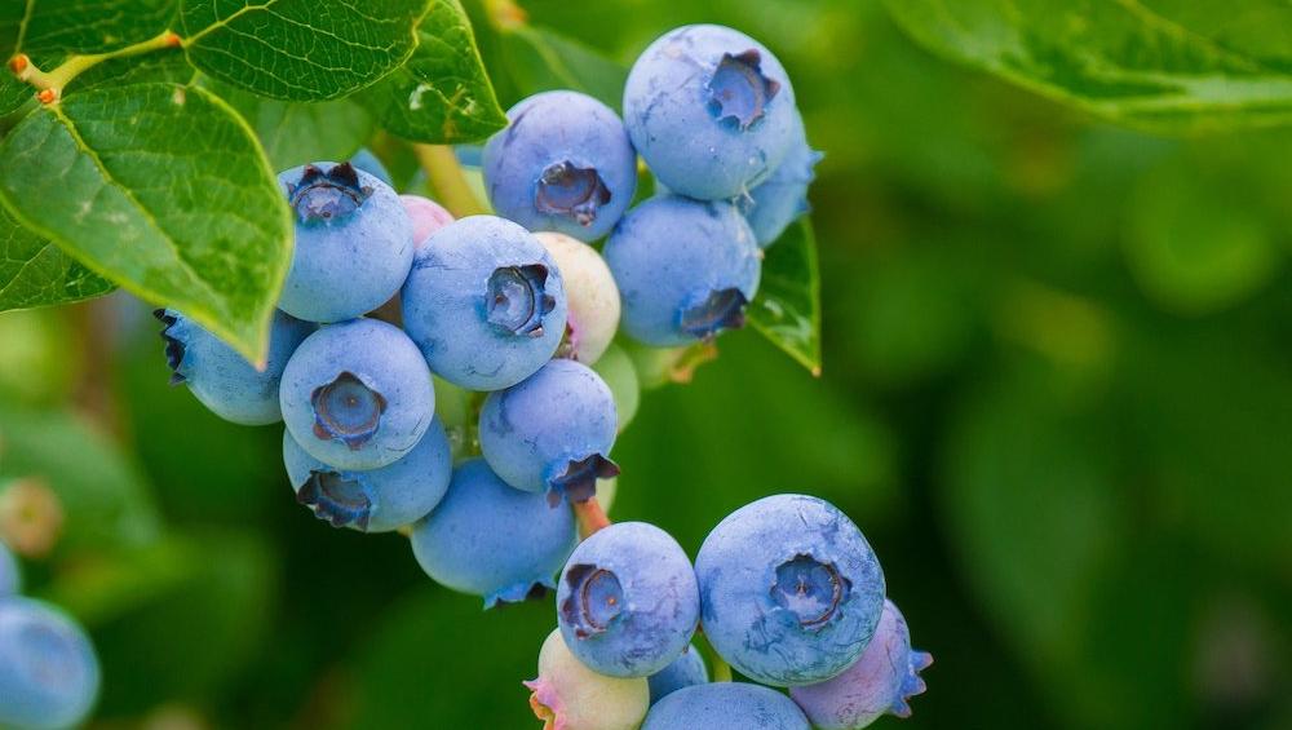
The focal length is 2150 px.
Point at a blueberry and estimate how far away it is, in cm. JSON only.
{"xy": [788, 591], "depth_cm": 18.3}
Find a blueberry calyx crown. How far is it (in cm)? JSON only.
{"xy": [327, 194], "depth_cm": 18.1}
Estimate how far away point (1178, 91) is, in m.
0.248
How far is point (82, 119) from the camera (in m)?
0.180
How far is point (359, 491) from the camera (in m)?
0.192
